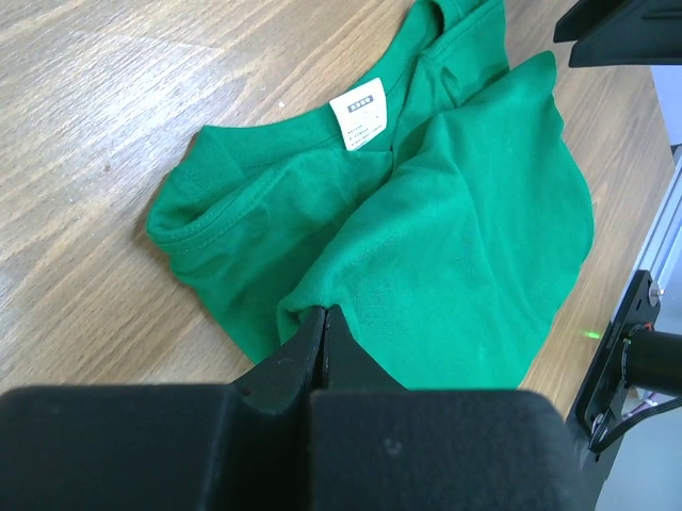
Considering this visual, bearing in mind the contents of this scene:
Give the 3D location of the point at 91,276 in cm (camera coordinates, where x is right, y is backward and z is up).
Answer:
(-9.8, -15.9, -0.6)

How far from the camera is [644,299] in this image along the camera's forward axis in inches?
18.86

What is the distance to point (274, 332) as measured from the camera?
0.648 feet

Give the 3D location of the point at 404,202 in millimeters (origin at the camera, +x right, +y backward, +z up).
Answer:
(29, -201, 28)

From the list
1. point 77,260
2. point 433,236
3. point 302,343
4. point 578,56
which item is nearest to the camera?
point 302,343

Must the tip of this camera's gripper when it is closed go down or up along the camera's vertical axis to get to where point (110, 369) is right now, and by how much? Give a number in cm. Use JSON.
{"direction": "down", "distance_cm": 2.7}

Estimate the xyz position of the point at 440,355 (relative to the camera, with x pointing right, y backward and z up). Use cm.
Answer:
(5.4, -23.4, -5.3)

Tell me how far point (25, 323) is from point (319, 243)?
0.123 metres

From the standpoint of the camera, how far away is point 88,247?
0.158 meters

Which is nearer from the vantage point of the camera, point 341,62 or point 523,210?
point 341,62

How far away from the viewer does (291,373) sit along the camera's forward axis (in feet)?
0.280

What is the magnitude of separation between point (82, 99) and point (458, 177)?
17.4cm

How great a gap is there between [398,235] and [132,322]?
119 millimetres

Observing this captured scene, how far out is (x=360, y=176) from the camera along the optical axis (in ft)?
0.735

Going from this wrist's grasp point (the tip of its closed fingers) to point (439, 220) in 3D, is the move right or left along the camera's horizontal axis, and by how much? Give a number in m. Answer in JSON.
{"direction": "right", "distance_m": 0.054}

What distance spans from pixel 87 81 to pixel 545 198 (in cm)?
27.4

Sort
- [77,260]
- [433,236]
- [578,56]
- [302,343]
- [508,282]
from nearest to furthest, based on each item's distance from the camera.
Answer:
[302,343], [77,260], [433,236], [578,56], [508,282]

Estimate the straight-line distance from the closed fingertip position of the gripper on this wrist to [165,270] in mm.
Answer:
75

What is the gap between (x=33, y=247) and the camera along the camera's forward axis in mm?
148

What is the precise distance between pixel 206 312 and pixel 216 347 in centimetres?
1.7

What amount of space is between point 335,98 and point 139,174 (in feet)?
0.330

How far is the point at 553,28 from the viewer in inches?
13.65

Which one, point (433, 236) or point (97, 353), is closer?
point (97, 353)

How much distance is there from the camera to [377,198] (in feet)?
0.669

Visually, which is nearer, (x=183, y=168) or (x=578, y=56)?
(x=183, y=168)

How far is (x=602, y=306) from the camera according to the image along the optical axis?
17.01 inches

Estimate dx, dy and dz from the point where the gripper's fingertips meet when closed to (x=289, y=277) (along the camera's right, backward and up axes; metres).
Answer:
(-0.020, -0.051, 0.009)
